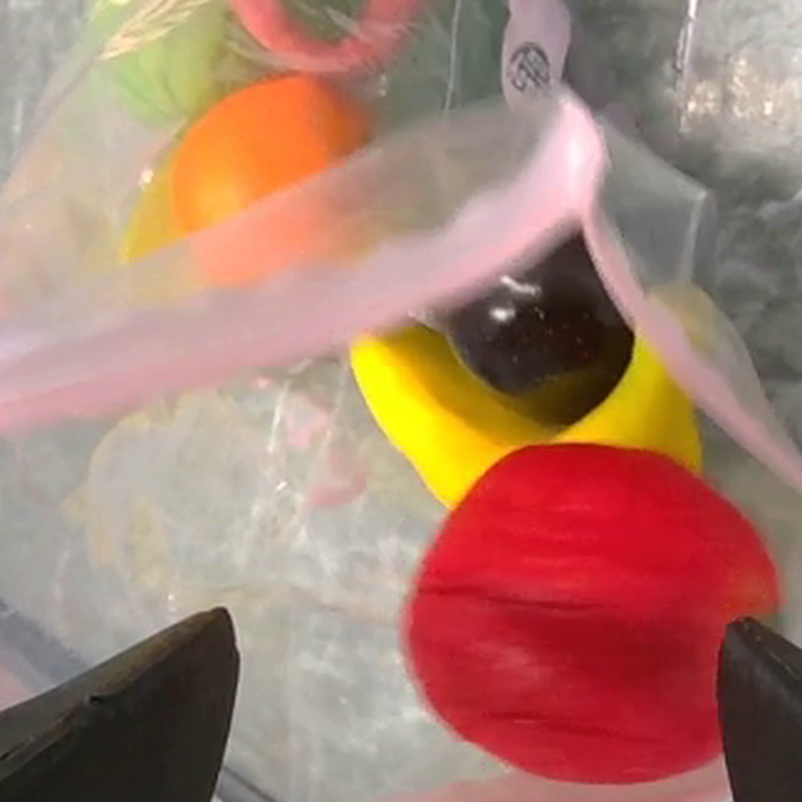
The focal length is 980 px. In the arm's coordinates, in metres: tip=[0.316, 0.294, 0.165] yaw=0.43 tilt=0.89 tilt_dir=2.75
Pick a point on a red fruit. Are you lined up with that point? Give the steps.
Red fruit: pixel (585, 612)
Where the gripper would land if it went straight down: (543, 608)
Error right in the picture ~ 0.007 m
Error up in the picture ~ 0.000 m
Picture right, in the arm's axes = (cos(yaw), sin(yaw)) = (cos(0.43), sin(0.43)) = (0.909, 0.417)
Picture up, in the arm's axes = (-sin(yaw), cos(yaw)) = (-0.417, 0.909)
Move = error right * picture right + error up * picture up = 0.007 * (0.909, 0.417) + 0.000 * (-0.417, 0.909) = (0.006, 0.003) m
New position = tip + move = (0.316, 0.294) + (0.006, 0.003) = (0.322, 0.297) m
Distance to move = sqrt(0.006**2 + 0.003**2) = 0.007 m
Lined up (within 0.02 m)? 0.007 < 0.02, so yes
